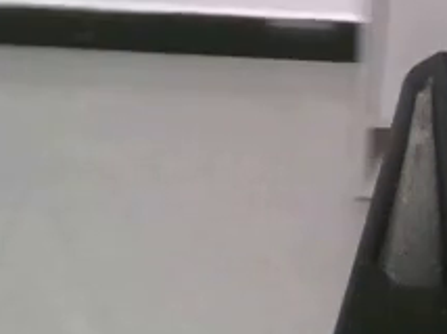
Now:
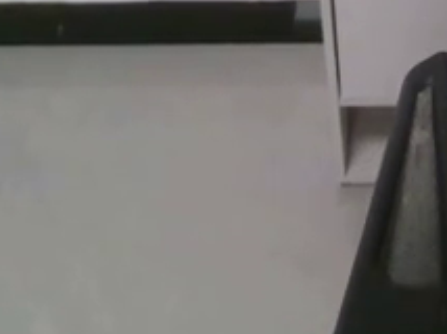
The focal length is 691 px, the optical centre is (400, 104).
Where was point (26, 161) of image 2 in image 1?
[56, 162]
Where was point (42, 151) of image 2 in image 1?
[73, 153]
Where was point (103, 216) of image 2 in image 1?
[134, 219]
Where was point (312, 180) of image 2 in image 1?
[333, 193]
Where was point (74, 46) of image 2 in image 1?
[101, 51]
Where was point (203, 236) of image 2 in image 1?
[231, 243]
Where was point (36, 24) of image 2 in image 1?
[66, 27]
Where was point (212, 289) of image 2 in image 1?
[241, 293]
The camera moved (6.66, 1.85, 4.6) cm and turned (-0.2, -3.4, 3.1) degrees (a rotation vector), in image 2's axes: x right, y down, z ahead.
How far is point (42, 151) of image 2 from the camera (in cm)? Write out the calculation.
Match in image 1: (73, 153)
Lens distortion: small
Corrected for the turn = (73, 153) rotated by (0.2, 3.4, -3.1) degrees = (125, 165)
Shift in x = 125 − 42 = 83 px
Pixels from centre = 125 − 400 = -275 px
Depth = (focal length × move right − pixels from centre × move ahead) ÷ shift = (691 × 6.66 − (-275) × 4.6) ÷ 83 = (4602.06 − (-1265)) ÷ 83 = 5867.06 ÷ 83 = 70.7 cm
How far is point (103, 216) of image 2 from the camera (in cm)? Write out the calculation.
Match in image 1: (134, 219)
Lens distortion: small
Corrected for the turn = (134, 219) rotated by (0.2, 3.4, -3.1) degrees = (187, 227)
Shift in x = 187 − 103 = 84 px
Pixels from centre = 187 − 400 = -213 px
Depth = (focal length × move right − pixels from centre × move ahead) ÷ shift = (691 × 6.66 − (-213) × 4.6) ÷ 84 = (4602.06 − (-979.8)) ÷ 84 = 5581.86 ÷ 84 = 66.5 cm
